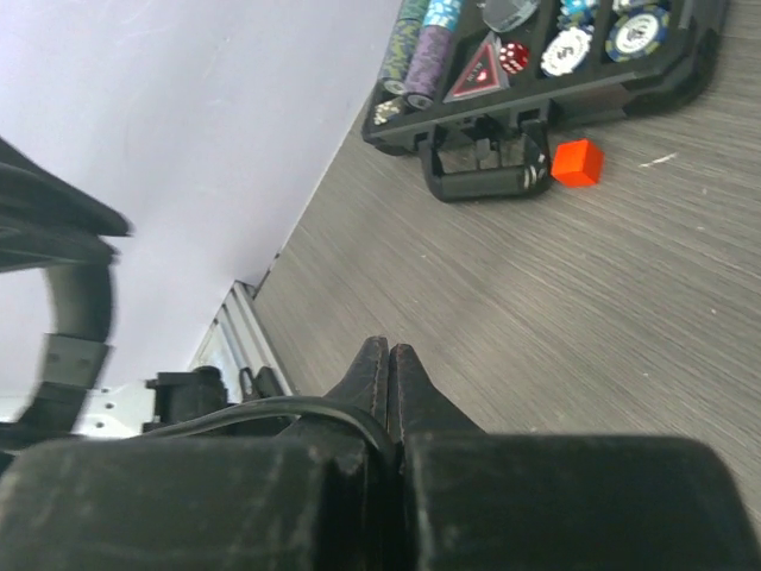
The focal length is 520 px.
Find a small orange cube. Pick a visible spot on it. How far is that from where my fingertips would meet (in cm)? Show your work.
Where the fingertips would meet: pixel (388, 354), depth: about 14.9 cm
Small orange cube: pixel (578, 159), depth: about 36.9 cm
Ahead = object depth - fingertip depth = 36.9 - 14.9 = 22.0 cm
Right of the fingertips: about 13.2 cm
Down from the fingertips: about -11.3 cm
Total distance = sqrt(ahead^2 + right^2 + down^2) = sqrt(22.0^2 + 13.2^2 + (-11.3)^2) = 28.0 cm
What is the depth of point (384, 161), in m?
0.60
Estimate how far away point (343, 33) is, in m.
0.70
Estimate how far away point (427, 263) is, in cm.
49.3
